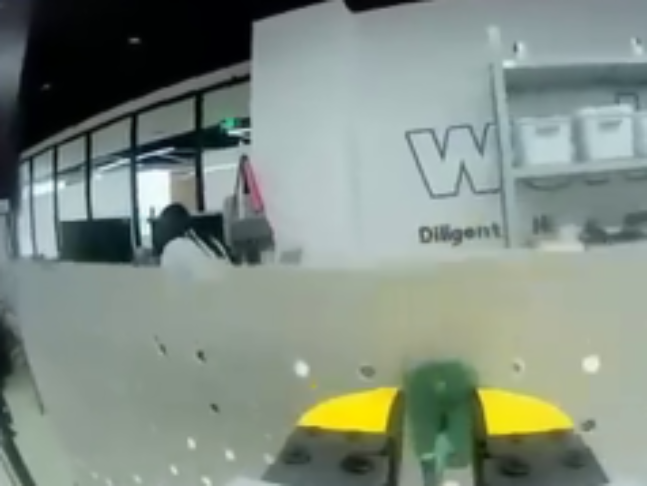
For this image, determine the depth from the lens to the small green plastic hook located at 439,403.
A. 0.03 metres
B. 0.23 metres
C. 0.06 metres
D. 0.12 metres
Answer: D
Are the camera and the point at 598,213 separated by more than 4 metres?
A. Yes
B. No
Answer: B
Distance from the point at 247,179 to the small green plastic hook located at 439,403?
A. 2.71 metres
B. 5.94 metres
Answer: A
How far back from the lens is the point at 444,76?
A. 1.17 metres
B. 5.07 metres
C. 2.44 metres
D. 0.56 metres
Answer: C
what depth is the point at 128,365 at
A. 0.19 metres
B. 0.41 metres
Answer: A
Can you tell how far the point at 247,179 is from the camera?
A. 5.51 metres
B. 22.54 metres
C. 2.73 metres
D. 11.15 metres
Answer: C
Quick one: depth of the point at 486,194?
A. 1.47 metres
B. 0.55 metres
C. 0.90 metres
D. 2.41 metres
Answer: D
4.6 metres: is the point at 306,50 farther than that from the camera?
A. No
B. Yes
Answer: A
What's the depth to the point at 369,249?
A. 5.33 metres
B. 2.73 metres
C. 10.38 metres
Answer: B
